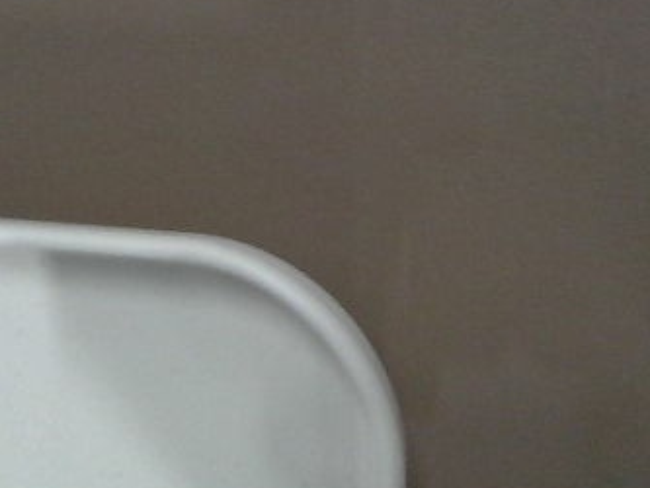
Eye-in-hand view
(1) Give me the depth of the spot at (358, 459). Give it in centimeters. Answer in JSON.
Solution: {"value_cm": 20.1}
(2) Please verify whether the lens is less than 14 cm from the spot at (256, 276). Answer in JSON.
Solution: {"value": false}
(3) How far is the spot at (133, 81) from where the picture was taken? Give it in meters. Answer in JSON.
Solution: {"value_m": 0.217}
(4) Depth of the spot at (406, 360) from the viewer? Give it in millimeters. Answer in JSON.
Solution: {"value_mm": 212}
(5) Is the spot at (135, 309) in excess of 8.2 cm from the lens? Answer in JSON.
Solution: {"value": true}
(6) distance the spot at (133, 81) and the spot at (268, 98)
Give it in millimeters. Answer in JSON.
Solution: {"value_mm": 36}
